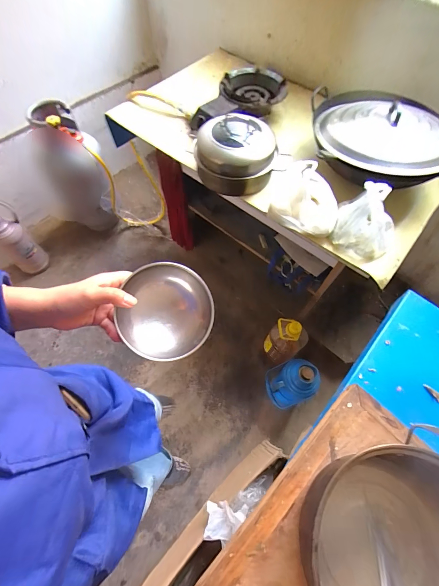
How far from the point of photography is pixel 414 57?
100.9 cm

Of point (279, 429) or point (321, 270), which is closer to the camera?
point (321, 270)

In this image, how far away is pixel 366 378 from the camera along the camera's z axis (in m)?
0.62

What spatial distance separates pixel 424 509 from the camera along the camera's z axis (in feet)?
1.39

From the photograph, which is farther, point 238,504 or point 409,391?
point 238,504

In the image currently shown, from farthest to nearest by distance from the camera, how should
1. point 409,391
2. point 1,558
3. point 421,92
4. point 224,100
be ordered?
point 421,92 → point 224,100 → point 409,391 → point 1,558

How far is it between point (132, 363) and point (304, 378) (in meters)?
0.80

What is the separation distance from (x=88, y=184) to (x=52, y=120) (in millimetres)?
286

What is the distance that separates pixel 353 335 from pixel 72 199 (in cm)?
156.9

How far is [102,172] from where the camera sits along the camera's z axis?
1.35m

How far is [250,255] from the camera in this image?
1.49 m

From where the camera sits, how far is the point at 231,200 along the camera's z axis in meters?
0.93

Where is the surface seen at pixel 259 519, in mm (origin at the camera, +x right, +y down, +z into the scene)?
(67, 378, 467)

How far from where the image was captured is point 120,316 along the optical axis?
39.7cm

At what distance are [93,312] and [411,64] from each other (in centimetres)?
140.9

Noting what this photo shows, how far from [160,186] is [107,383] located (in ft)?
3.47

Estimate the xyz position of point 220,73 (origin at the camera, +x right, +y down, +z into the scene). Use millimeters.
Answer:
(6, -891, 1126)

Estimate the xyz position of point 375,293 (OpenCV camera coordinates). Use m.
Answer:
(0.744, 0.002, 1.322)

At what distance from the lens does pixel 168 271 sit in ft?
1.40

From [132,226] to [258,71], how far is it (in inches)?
39.22

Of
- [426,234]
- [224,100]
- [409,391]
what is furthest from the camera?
[426,234]

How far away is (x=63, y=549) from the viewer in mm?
222

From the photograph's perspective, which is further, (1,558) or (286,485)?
(286,485)
